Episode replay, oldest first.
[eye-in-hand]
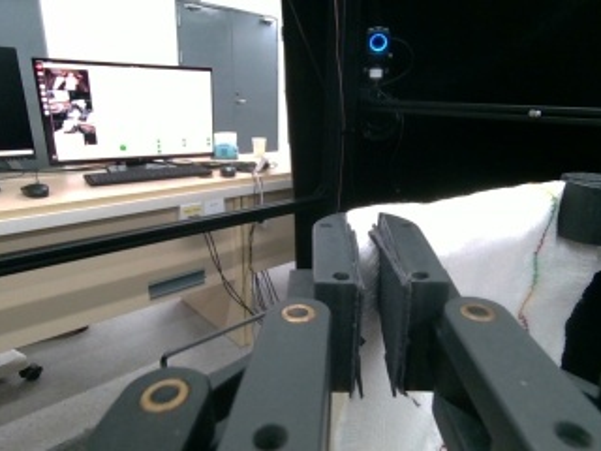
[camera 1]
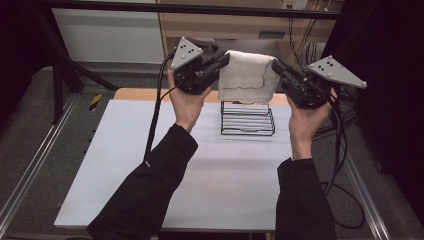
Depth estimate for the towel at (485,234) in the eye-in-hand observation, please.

15 cm

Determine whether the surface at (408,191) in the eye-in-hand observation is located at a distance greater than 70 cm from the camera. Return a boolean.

true

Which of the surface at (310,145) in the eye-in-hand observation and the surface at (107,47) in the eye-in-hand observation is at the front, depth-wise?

the surface at (310,145) in the eye-in-hand observation

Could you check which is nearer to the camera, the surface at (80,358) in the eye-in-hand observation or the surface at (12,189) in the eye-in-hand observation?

the surface at (12,189) in the eye-in-hand observation

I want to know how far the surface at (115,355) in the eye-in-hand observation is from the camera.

171 cm

